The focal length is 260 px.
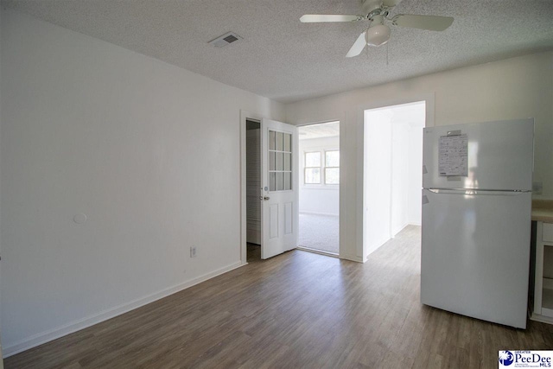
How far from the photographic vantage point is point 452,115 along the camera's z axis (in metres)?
2.98

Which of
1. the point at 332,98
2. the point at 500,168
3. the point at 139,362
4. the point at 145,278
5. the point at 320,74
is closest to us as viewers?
the point at 139,362

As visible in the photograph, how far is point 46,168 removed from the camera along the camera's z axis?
2020 millimetres

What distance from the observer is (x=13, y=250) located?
1.88 metres

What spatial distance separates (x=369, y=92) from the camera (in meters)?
3.59

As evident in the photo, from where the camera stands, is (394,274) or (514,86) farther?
(394,274)

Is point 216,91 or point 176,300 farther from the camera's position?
point 216,91

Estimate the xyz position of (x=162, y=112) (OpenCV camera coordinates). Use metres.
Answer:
(-1.22, -0.77, 2.76)

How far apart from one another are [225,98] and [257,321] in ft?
8.77

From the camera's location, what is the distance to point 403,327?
2168 millimetres

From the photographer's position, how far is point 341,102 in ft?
12.6

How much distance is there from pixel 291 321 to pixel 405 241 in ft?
11.7

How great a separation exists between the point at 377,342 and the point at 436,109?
2.65 m

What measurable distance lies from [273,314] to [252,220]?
262 cm

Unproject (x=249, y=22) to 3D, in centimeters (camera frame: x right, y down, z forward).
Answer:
(-22, -129, 204)

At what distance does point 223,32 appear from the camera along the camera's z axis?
7.16ft

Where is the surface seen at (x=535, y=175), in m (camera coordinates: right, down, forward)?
(2.62, -0.09, 2.60)

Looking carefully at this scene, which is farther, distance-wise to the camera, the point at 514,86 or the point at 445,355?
the point at 514,86

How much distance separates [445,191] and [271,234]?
2416mm

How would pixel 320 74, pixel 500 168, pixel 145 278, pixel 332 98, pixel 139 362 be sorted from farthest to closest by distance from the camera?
pixel 332 98
pixel 320 74
pixel 145 278
pixel 500 168
pixel 139 362

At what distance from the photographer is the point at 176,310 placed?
8.16 feet

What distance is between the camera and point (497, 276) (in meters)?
2.17

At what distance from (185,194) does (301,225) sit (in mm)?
4104
